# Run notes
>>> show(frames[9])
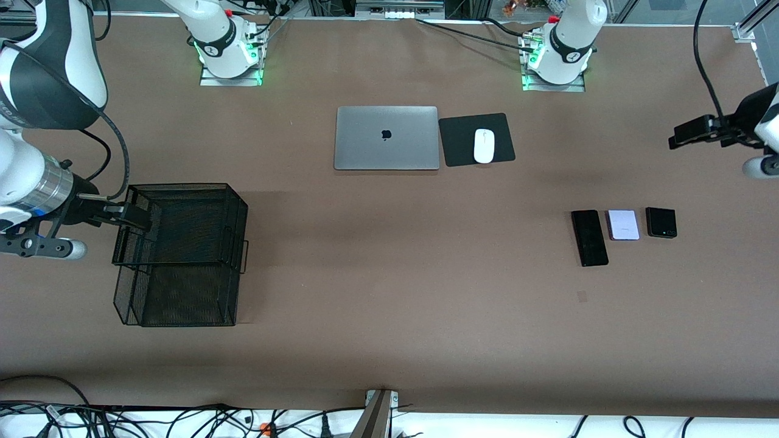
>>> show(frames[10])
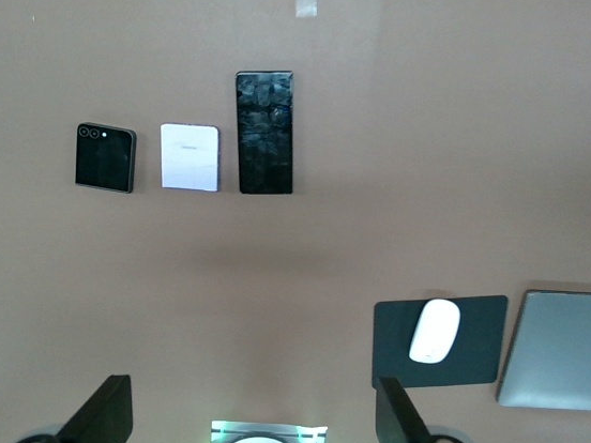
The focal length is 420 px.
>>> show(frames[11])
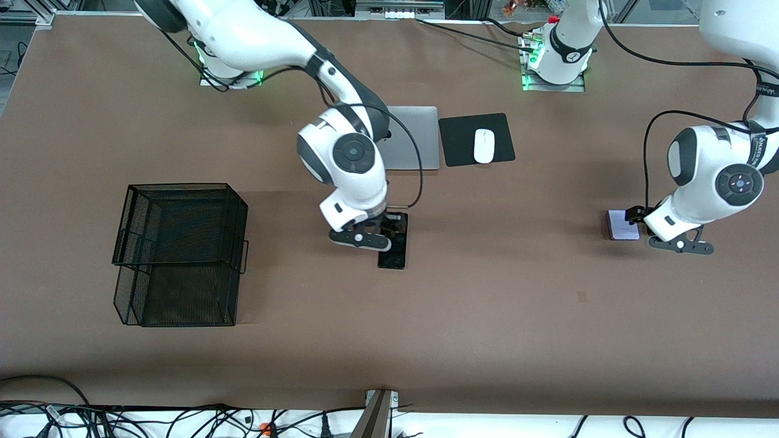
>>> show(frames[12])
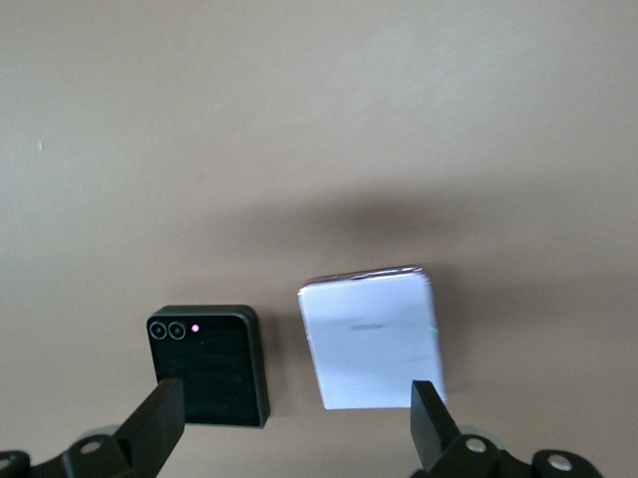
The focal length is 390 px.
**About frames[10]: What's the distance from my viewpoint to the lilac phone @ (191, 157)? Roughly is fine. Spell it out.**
fifty-five centimetres

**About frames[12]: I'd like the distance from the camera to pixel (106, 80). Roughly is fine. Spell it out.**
twenty-three centimetres

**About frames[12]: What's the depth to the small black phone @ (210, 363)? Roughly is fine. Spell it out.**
twenty-five centimetres

